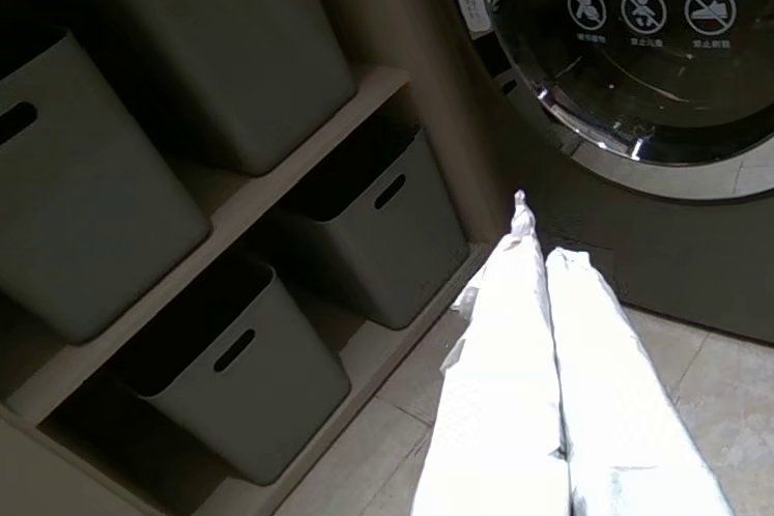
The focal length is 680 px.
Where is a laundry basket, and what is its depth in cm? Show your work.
Pixel: (229, 363)
Opposite edges: (186, 428), (293, 302)
Apparent span = √((293 - 186)² + (428 - 302)²) = 165 px
True span ≈ 25.0 cm
Depth = focal length · true span / apparent span = 680 · 25.0 / 165 = 103.0 cm
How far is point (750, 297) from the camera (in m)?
1.008
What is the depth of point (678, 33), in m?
0.752
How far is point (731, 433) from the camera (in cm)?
101.4
